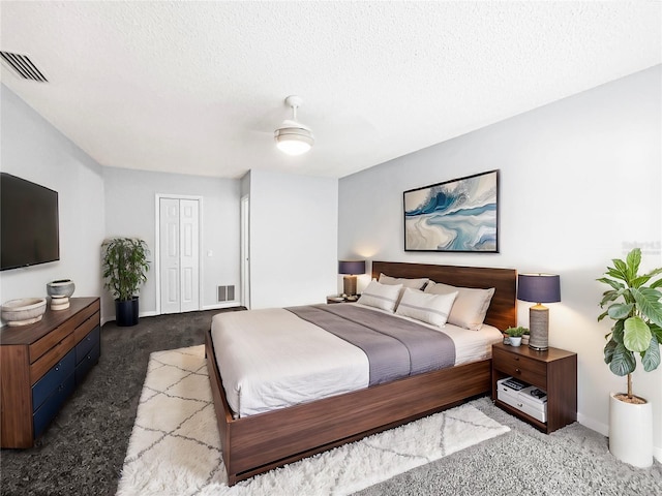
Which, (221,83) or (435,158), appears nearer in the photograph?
(221,83)

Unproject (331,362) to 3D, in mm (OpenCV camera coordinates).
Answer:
(3, 752, 2160)

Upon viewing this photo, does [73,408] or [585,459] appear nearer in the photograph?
[585,459]

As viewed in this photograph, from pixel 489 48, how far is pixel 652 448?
264cm

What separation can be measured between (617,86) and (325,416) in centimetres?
303

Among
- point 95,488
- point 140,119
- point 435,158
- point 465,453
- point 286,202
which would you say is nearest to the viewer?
point 95,488

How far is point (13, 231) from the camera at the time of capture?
98.7 inches

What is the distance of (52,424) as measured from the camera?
2.36 metres

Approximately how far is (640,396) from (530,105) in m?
2.29

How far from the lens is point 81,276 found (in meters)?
4.16

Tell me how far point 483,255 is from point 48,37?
370cm

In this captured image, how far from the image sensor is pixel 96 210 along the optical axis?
16.1 ft

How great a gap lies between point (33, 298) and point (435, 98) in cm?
371

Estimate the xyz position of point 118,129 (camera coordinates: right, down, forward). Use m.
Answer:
(-2.22, -1.24, 3.43)

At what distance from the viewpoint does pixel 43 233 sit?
2979 mm

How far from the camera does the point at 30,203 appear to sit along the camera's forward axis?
2.72 m

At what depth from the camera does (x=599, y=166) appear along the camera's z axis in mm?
2418

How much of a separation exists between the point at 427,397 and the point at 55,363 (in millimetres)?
2777

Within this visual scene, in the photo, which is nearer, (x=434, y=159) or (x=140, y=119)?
(x=140, y=119)

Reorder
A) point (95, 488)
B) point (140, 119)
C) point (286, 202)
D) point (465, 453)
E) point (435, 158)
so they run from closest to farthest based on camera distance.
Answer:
point (95, 488), point (465, 453), point (140, 119), point (435, 158), point (286, 202)

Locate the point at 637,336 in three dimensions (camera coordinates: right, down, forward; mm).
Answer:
(1743, 503, 1865)

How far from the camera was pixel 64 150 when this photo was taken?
3617 millimetres

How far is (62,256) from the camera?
11.7 feet
